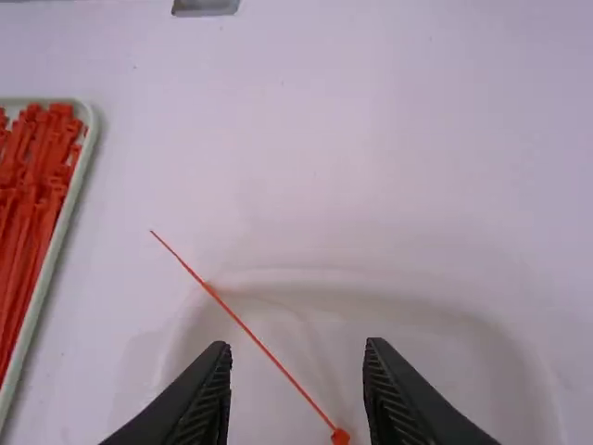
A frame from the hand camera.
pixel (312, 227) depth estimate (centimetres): 24.5
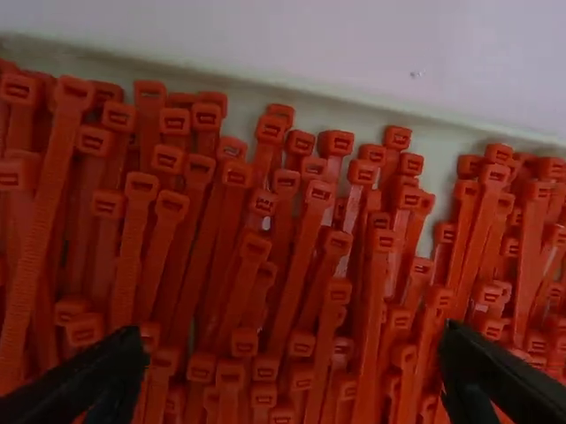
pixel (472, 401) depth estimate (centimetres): 8.1
